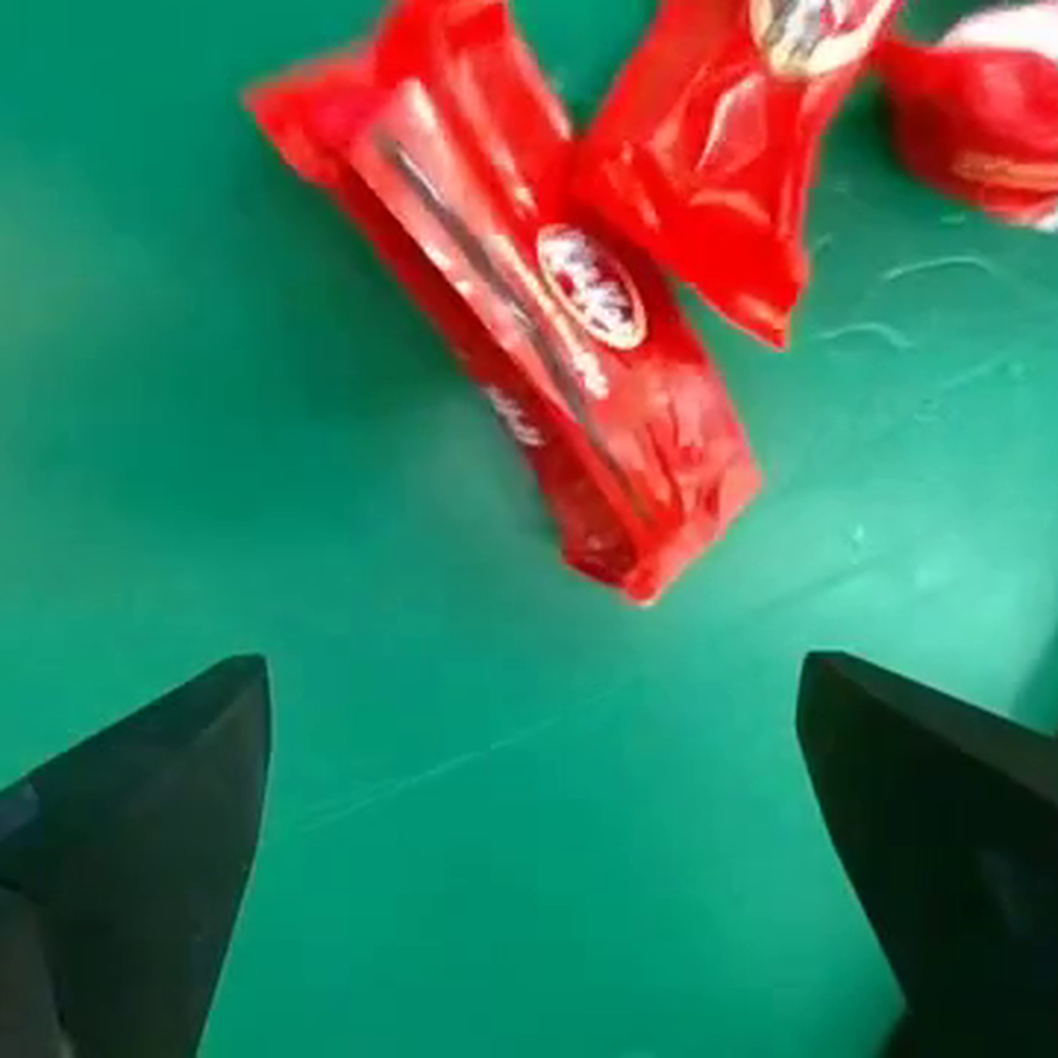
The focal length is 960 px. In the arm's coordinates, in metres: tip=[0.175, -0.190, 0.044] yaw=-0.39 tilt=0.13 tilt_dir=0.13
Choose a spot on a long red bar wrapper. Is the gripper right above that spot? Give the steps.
Long red bar wrapper: at (695, 166)
Going straight down, the gripper lands at: (488, 551)
Error right in the picture ≈ 0.024 m
Error up in the picture ≈ 0.060 m
Picture right, in the arm's axes = (cos(yaw), sin(yaw)) = (cos(-0.39), sin(-0.39)) = (0.925, -0.380)
Picture up, in the arm's axes = (-sin(yaw), cos(yaw)) = (0.380, 0.925)
Move = error right × picture right + error up × picture up = 0.024 × (0.925, -0.380) + 0.060 × (0.380, 0.925) = (0.045, 0.046) m
Target = tip + move = (0.175, -0.190) + (0.045, 0.046) = (0.220, -0.144) m
Distance to move = √(0.045² + 0.046²) = 0.064 m
Lined up (within 0.02 m)? 0.064 ≥ 0.02, so no
